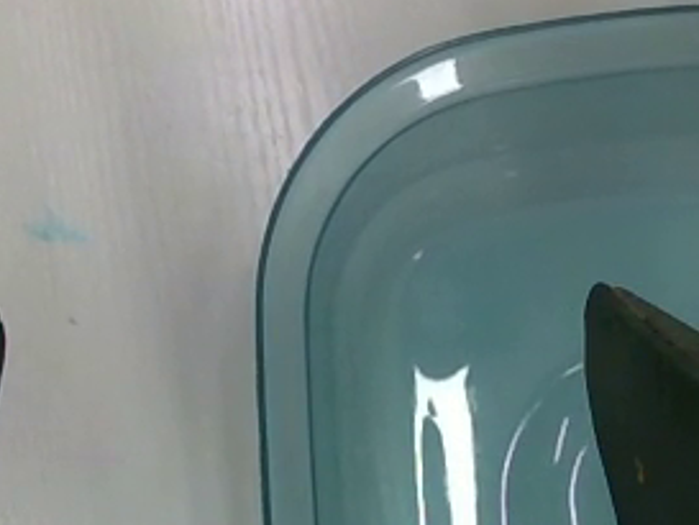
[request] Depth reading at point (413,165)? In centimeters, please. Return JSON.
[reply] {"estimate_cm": 30.9}
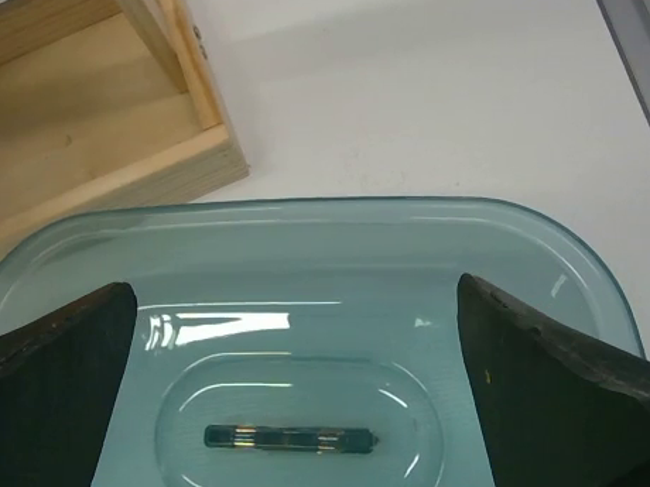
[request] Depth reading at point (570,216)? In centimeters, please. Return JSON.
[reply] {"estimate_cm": 37.5}
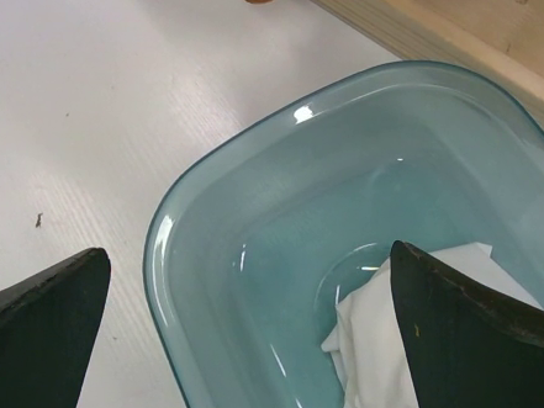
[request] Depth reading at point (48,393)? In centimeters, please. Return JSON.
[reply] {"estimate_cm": 10.8}
